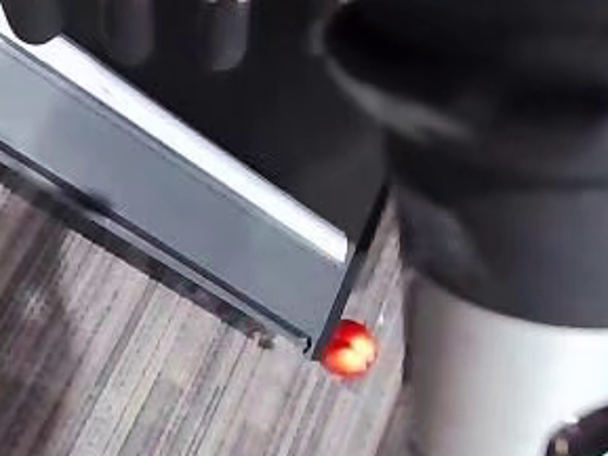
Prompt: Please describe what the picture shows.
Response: The picture shows a small, shiny red round object beside the corner of a grey and black item on a streaked greyish-brown surface, with a large black and white cylindrical form at the right.

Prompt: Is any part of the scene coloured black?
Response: Yes, there are black areas in the scene.

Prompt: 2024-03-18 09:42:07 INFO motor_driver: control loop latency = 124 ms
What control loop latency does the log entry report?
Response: The log entry reports a control loop latency of 124 ms.

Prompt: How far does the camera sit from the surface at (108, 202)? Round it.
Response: about 44 cm

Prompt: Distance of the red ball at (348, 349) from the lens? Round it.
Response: about 62 cm

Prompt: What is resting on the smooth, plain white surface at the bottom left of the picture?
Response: That surface is streaked greyish-brown, not plain white.

